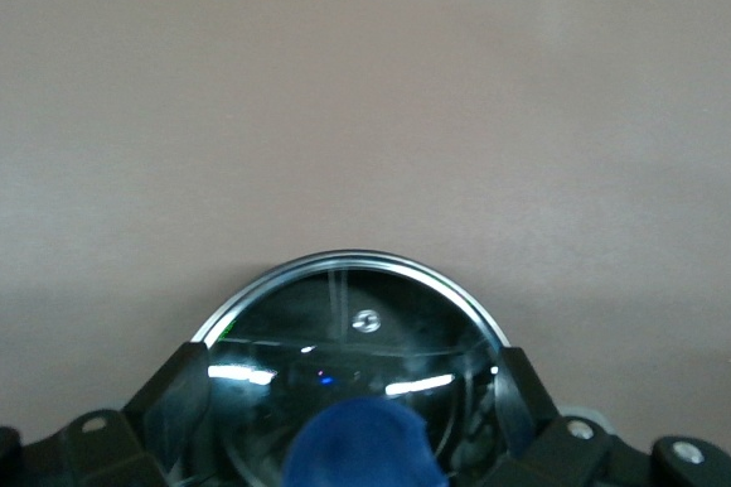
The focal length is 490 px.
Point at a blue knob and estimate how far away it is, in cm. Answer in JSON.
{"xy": [358, 447], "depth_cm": 17.7}
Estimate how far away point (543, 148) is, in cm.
35.5
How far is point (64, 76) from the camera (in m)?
0.311
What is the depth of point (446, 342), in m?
0.252
